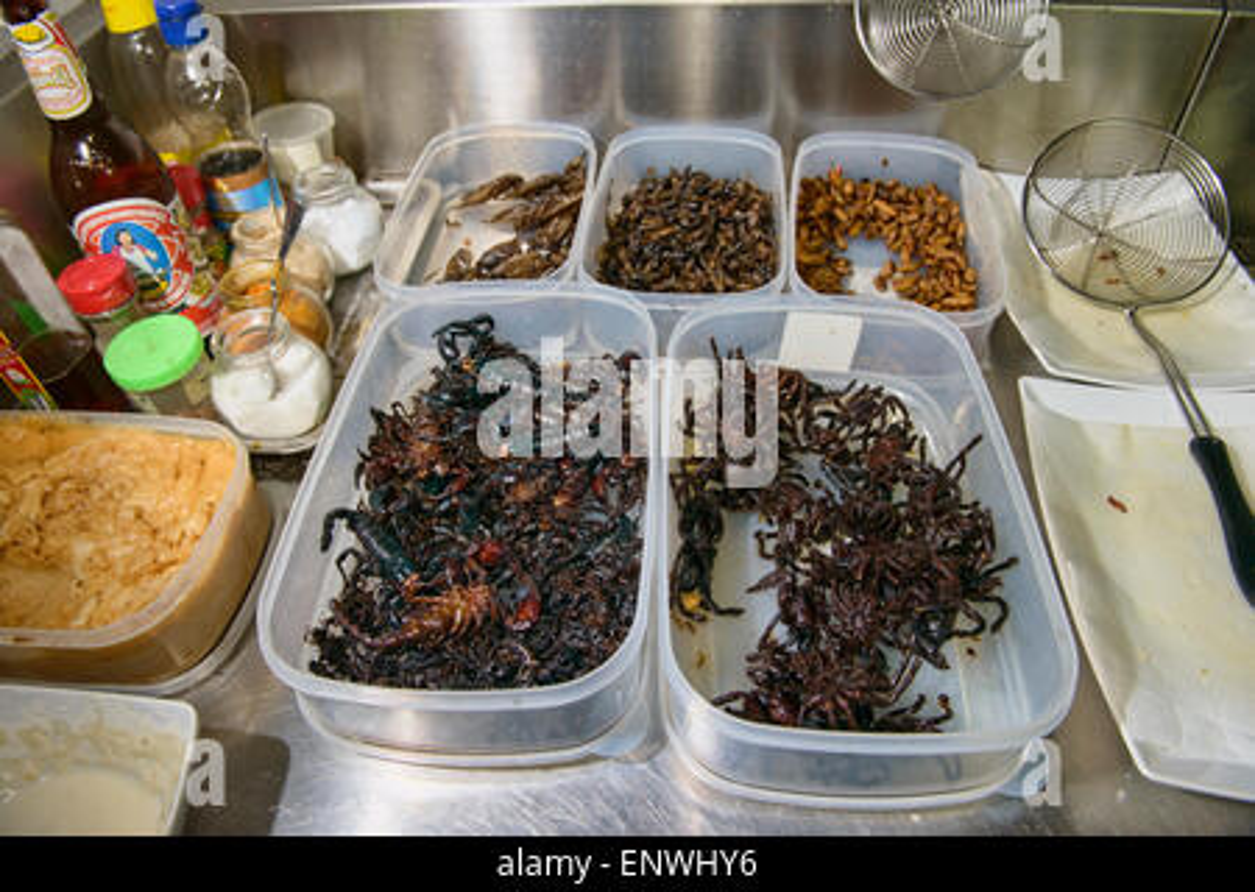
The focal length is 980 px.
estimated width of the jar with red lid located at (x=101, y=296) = 4.7 centimeters
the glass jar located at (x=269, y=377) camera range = 60.6 centimeters
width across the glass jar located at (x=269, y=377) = 7.4 centimeters
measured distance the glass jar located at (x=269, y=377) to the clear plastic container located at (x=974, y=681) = 45.4 centimeters
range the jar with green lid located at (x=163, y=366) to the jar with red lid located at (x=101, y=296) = 5.6 centimeters
